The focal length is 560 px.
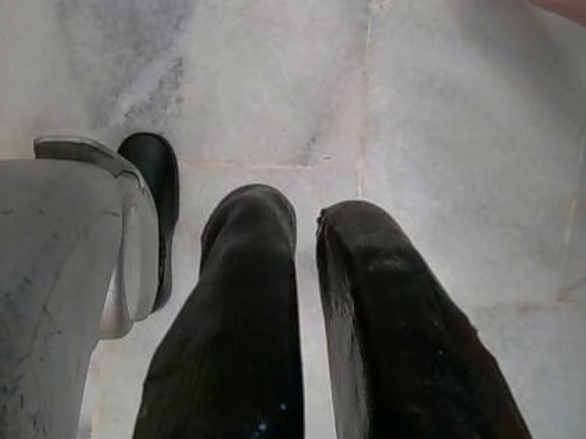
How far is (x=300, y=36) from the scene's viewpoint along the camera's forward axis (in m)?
0.603

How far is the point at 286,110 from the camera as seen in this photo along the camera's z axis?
61.7 centimetres

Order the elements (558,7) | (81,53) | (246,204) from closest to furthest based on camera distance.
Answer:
(246,204), (558,7), (81,53)

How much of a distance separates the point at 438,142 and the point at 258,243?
60.0 centimetres

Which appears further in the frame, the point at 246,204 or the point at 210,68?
the point at 210,68

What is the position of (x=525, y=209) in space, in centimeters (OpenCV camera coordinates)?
(27.2, -1.3, 67.1)

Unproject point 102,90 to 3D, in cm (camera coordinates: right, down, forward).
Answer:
(-20.7, -13.9, 58.9)

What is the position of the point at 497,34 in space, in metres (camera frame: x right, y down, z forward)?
(0.229, -0.209, 0.629)

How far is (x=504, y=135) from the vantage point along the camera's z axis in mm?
652

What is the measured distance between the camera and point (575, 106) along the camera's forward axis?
0.657 meters

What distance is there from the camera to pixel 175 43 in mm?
589

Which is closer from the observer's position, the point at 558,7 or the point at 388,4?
the point at 558,7

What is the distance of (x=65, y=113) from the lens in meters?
0.588

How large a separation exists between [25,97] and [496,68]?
0.522m

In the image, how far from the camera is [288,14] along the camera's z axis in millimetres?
597

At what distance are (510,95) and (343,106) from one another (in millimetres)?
194

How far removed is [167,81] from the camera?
1.951 feet

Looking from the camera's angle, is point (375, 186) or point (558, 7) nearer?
point (558, 7)

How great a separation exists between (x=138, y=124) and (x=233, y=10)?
0.528 feet

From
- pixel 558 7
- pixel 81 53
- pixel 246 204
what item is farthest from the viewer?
pixel 81 53

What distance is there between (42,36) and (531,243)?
23.67 inches

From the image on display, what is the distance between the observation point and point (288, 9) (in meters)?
0.595

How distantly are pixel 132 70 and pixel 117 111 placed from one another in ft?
0.157
